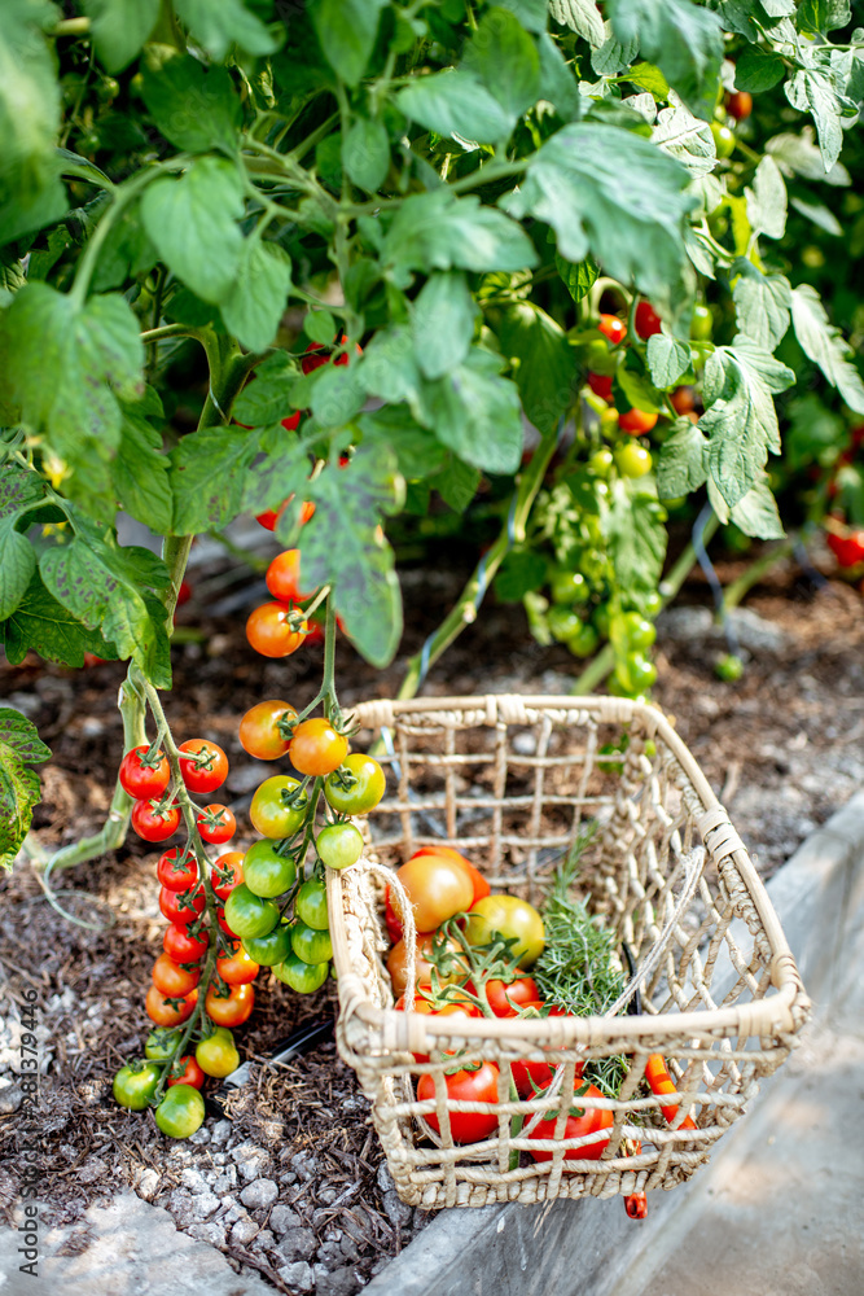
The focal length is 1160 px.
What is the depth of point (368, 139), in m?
0.603
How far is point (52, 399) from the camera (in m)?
0.600
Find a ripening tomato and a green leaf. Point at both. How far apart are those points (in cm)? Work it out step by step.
Ripening tomato: at (465, 1094), depth ≈ 76.1 cm
Green leaf: at (358, 548), depth ≈ 58.4 cm
Gap in the image plane ≈ 34.7 cm
Depth gap = 76.1 - 58.4 = 17.7 cm
Straight-line distance = √(gap in the image plane² + depth gap²) = √(34.7² + 17.7²) = 39.0 cm
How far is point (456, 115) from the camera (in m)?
0.585
